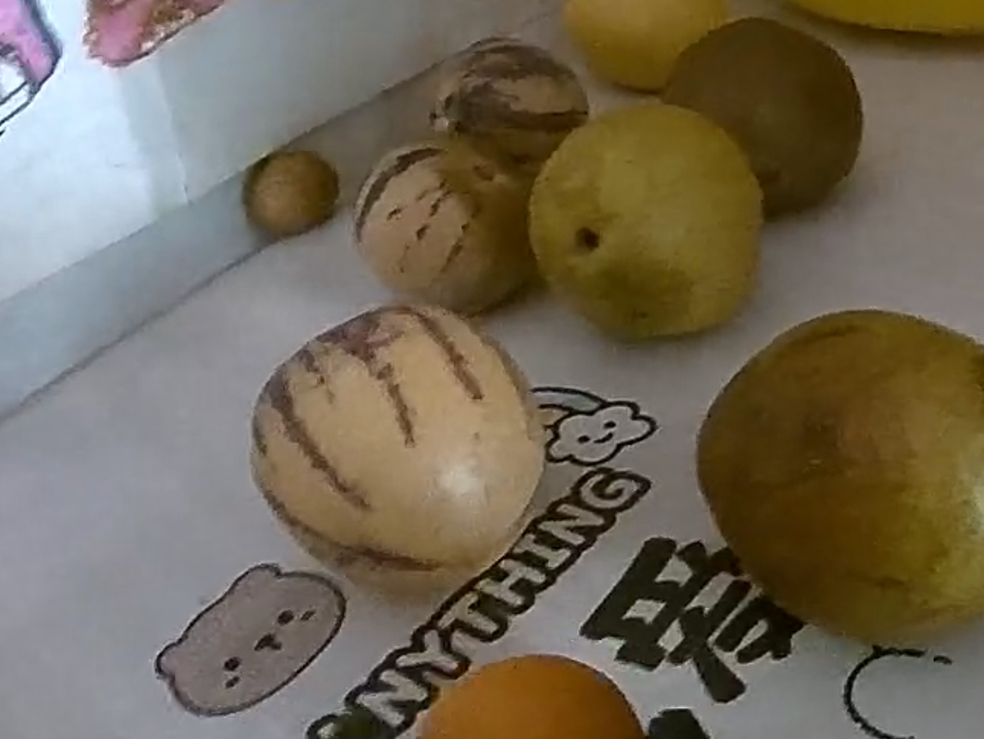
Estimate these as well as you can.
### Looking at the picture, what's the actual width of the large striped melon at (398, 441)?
5.1 centimeters

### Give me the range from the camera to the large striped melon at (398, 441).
19.5 centimeters

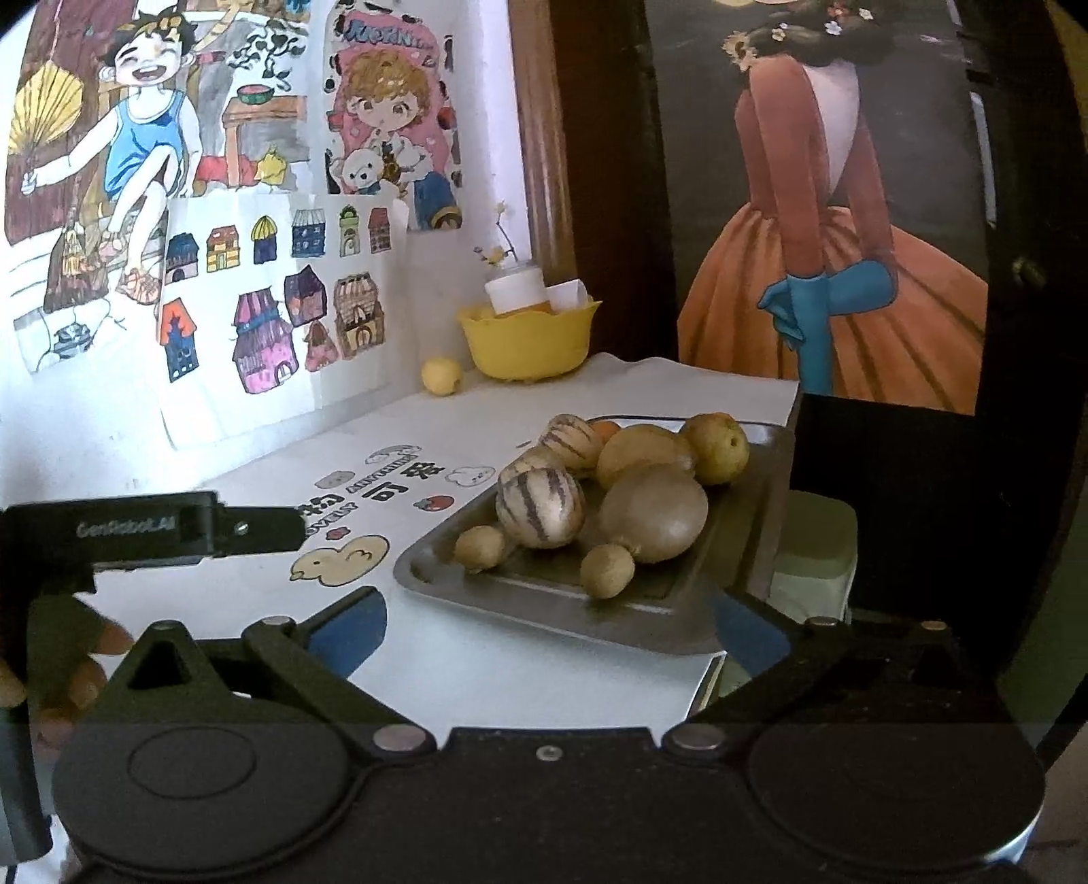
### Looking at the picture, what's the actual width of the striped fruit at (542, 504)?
5.3 centimeters

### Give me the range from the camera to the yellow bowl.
66.7 centimeters

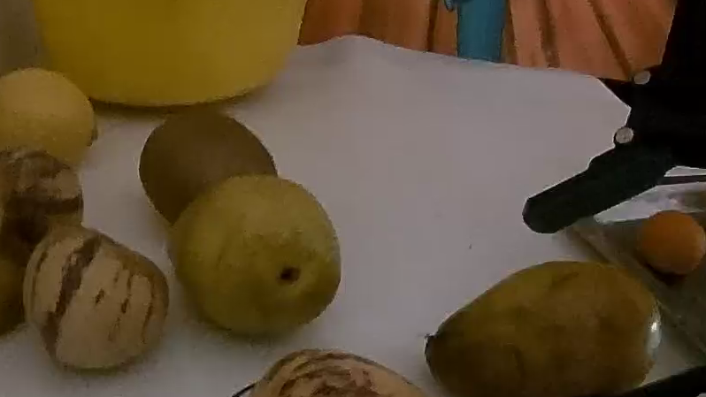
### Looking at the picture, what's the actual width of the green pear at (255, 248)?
5.3 centimeters

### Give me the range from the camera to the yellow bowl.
34.6 centimeters

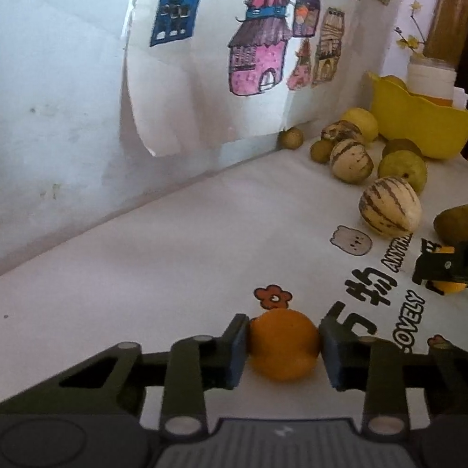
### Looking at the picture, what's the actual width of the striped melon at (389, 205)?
4.7 centimeters

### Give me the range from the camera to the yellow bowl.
48.0 centimeters

